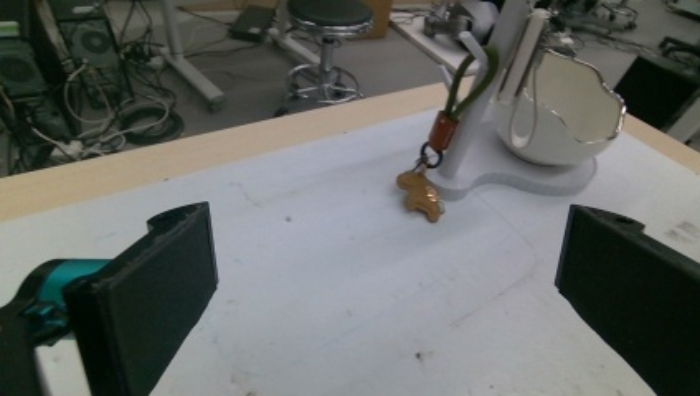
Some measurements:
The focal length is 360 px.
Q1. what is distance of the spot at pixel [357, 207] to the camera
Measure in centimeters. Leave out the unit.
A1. 34.5

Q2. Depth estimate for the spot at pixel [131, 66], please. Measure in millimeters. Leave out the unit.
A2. 1633

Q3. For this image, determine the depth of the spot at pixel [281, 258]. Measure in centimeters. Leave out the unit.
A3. 29.3

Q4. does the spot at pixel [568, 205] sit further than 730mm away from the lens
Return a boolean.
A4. false

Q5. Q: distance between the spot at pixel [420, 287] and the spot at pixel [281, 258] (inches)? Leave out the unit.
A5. 4.6

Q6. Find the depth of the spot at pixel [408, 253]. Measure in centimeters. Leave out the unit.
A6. 31.4

